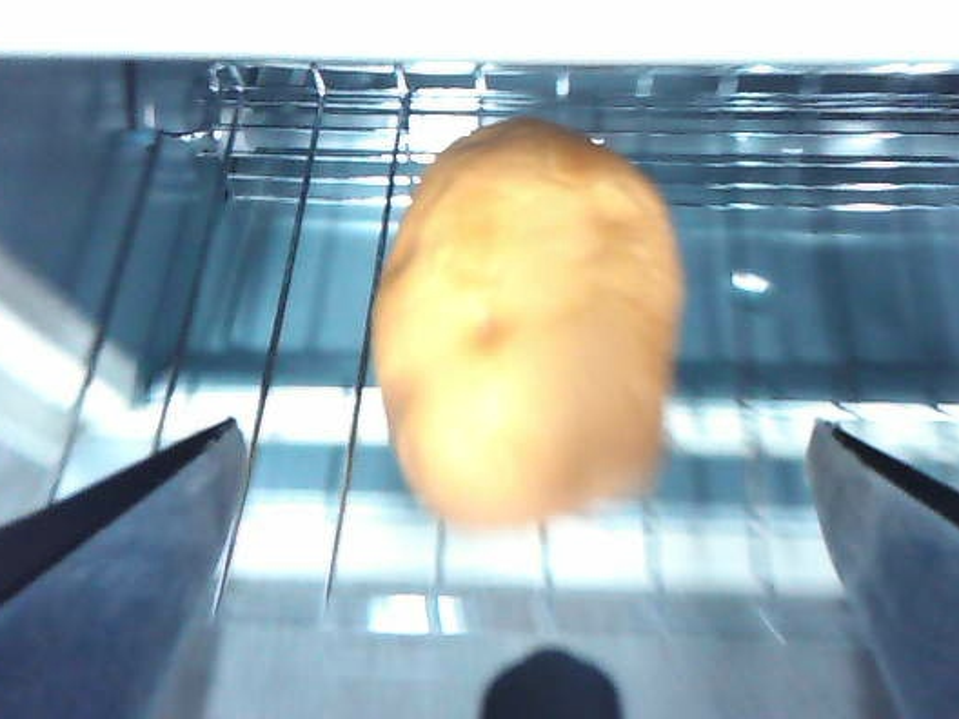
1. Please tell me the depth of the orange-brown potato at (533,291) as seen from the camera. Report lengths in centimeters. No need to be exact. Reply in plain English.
The orange-brown potato at (533,291) has a depth from the camera of 15 centimeters.
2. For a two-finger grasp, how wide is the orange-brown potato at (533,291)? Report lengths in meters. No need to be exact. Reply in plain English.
The width of the orange-brown potato at (533,291) is 0.06 meters.
